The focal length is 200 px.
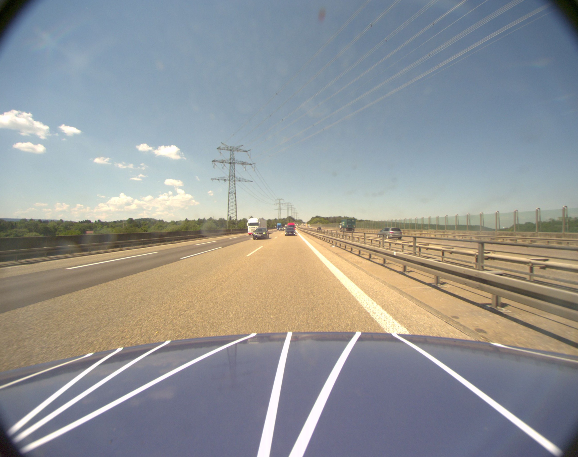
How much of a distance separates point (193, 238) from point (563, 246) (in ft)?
139

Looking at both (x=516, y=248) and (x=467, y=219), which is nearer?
(x=516, y=248)

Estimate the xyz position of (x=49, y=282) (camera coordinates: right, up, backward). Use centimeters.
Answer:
(-848, -184, -717)

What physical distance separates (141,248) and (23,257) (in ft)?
23.9

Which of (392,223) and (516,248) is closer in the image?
(516,248)

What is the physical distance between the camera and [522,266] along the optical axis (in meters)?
4.72

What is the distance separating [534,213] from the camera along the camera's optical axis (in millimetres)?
20764

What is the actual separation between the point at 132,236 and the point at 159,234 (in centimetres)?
412

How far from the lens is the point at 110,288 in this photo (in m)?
6.29

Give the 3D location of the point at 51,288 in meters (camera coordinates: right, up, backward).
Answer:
(-7.49, -1.81, -6.37)

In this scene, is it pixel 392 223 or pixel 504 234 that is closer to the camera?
pixel 504 234

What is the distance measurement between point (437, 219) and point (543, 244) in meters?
15.1

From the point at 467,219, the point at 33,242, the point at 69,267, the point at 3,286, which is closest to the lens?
the point at 3,286

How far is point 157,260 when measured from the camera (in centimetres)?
1155

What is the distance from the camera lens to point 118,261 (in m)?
12.0

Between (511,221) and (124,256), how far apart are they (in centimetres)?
3778

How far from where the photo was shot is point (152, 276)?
7698 mm

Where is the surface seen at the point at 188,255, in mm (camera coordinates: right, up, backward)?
(-6664, -1625, -13278)

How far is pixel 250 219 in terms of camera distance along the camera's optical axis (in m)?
45.3

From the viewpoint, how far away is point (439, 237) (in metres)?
33.6

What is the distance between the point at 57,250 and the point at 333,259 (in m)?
17.0

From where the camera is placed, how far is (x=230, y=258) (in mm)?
11732

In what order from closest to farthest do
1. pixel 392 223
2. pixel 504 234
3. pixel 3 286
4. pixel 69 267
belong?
pixel 3 286, pixel 69 267, pixel 504 234, pixel 392 223
